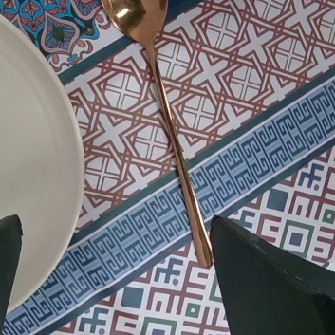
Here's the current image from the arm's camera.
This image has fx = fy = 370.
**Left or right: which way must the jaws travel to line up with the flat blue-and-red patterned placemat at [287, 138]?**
Right.

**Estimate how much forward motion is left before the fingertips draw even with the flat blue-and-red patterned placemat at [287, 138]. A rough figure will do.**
107 mm.

